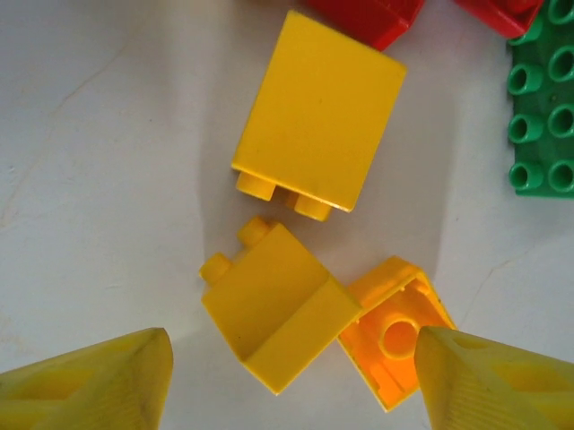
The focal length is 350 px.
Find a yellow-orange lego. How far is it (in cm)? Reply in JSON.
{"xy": [329, 89], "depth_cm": 8.2}
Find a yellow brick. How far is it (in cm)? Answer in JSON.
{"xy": [275, 304], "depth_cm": 8.9}
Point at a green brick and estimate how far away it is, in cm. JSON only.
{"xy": [541, 78], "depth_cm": 11.1}
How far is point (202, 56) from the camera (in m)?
0.106
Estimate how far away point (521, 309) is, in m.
0.133
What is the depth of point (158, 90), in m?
0.105
